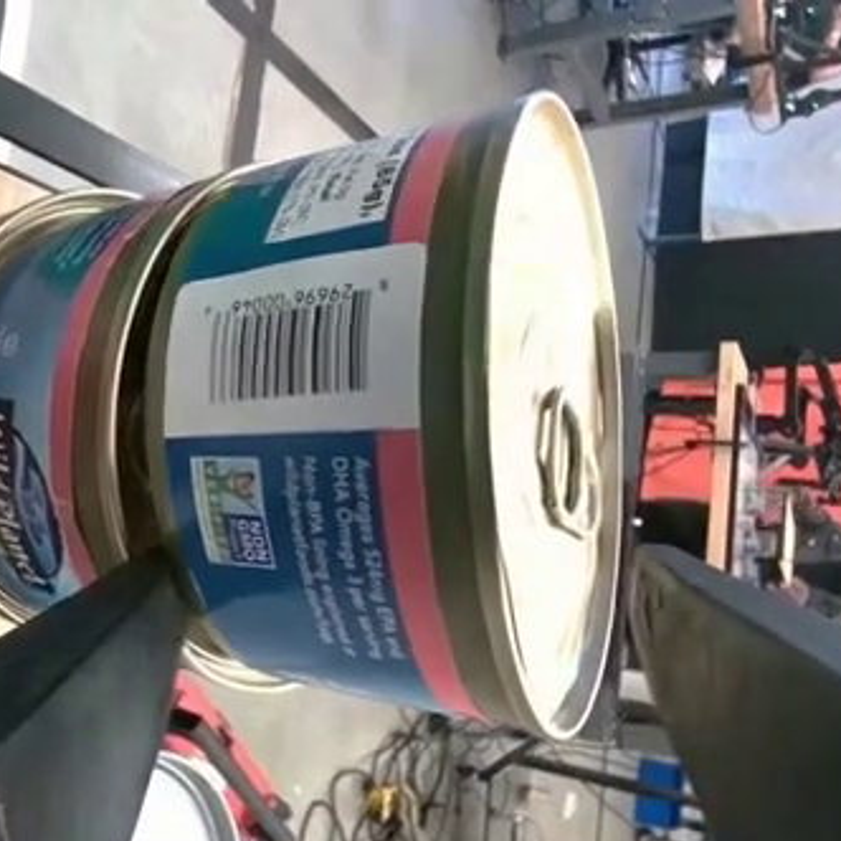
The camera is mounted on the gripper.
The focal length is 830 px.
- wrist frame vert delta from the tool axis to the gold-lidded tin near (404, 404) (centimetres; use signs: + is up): 3
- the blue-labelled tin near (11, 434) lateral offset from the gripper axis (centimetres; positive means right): -6
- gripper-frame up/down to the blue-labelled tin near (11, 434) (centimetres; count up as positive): 2
